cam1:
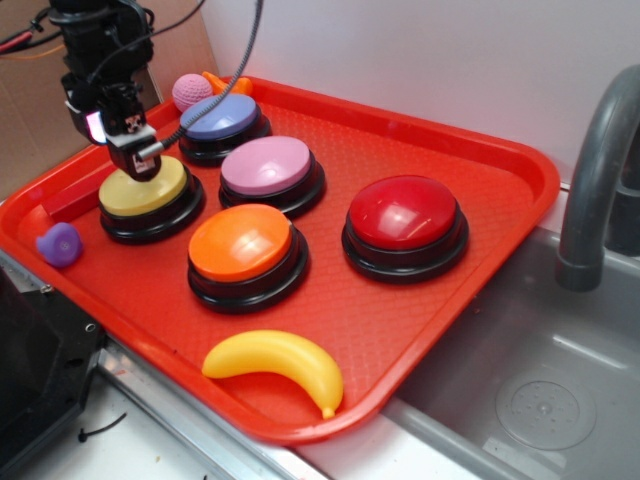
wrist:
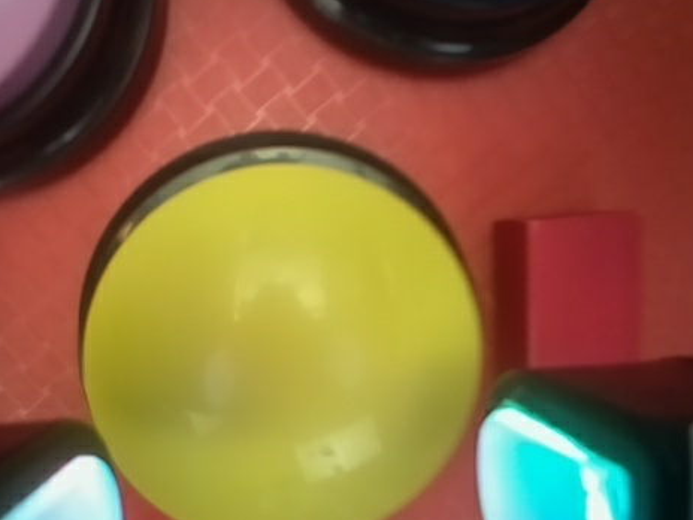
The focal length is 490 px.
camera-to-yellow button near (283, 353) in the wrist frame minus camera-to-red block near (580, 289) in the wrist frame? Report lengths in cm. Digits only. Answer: -3.1
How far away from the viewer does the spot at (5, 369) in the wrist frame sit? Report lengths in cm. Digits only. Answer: 10.9
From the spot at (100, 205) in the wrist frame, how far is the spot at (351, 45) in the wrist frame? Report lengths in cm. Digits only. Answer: 6.8
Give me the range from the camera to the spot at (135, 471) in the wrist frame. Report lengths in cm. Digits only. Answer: 8.2
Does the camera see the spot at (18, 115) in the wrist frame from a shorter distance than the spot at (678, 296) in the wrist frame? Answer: yep
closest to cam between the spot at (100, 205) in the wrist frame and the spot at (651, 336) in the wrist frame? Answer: spot at (100, 205) in the wrist frame
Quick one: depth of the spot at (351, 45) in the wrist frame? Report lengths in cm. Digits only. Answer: 11.3
